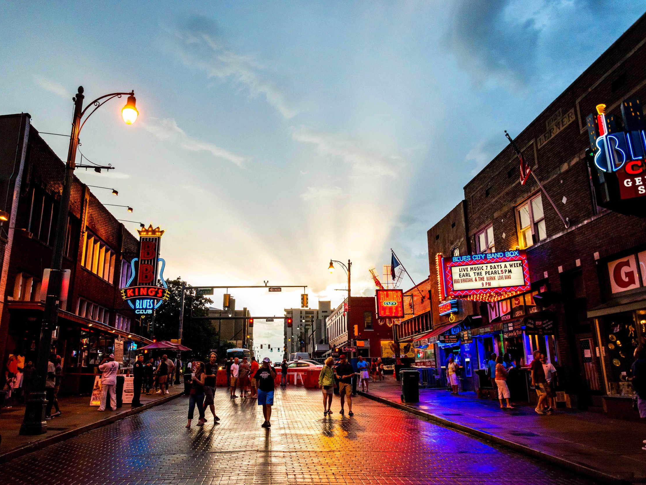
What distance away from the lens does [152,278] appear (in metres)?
30.9

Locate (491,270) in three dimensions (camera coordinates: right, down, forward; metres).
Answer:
(6.61, 1.11, 19.84)

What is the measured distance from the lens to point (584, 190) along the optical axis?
644 inches

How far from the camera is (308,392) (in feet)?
92.1

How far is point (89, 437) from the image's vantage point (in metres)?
11.7

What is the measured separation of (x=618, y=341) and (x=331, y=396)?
8770 millimetres

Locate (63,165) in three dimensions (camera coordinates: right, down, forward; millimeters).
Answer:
(-11933, -3549, 22766)

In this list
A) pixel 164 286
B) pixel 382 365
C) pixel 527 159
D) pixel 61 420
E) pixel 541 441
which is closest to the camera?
pixel 541 441

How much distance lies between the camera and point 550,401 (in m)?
15.2

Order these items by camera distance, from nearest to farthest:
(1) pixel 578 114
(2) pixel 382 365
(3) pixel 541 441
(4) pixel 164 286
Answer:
1. (3) pixel 541 441
2. (1) pixel 578 114
3. (4) pixel 164 286
4. (2) pixel 382 365

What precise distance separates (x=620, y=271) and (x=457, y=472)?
400 inches

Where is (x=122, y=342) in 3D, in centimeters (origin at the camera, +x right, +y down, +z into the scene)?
(-998, 499, 2468)

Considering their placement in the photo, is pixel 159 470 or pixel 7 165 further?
pixel 7 165

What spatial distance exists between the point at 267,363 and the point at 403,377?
8.20 meters

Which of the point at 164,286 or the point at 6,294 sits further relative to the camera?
the point at 164,286

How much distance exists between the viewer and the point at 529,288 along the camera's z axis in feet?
63.7

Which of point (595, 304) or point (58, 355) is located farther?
point (58, 355)

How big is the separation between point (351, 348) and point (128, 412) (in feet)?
78.8

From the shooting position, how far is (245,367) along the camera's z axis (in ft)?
82.4

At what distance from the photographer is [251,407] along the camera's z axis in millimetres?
18793

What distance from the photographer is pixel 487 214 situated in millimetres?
23889

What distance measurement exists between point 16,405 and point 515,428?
55.9 feet

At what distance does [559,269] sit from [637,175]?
6.25 metres
